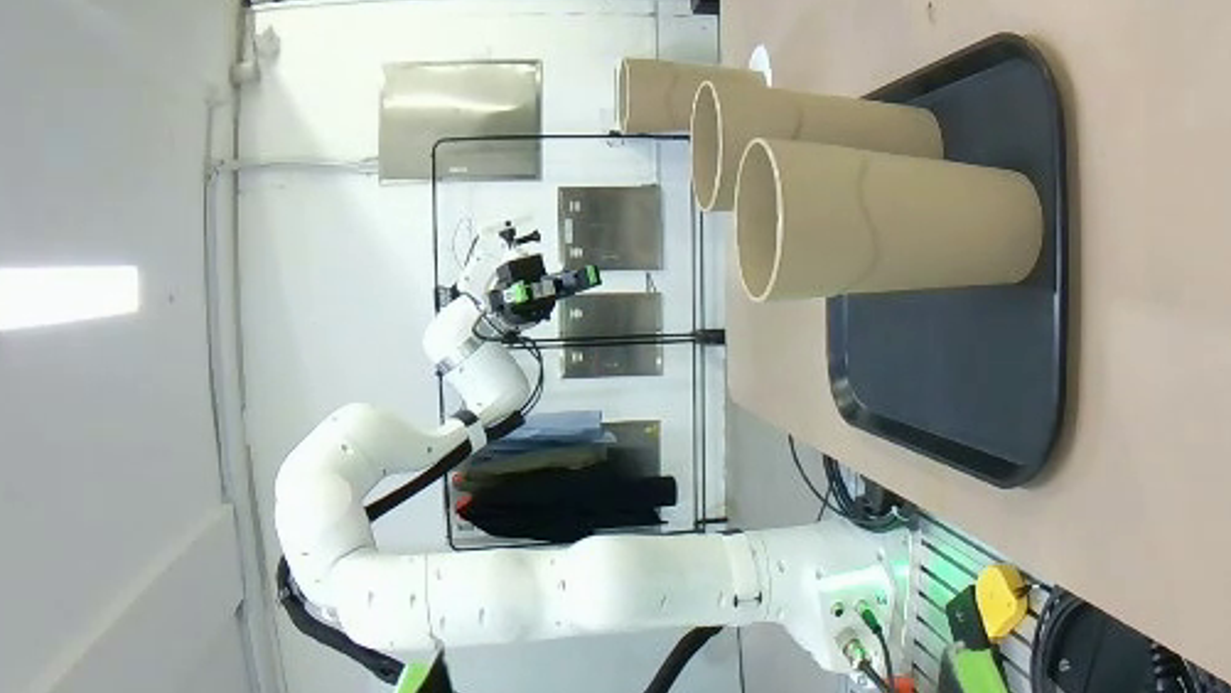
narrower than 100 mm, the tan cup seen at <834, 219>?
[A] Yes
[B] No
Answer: A
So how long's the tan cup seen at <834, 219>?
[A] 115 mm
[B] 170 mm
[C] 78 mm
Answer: B
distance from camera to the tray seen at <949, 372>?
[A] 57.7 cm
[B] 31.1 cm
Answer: A
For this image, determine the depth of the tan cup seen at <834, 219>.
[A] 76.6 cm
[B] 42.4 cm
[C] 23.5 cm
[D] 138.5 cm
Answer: B
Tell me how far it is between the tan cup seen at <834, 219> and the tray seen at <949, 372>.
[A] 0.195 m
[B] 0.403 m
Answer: A
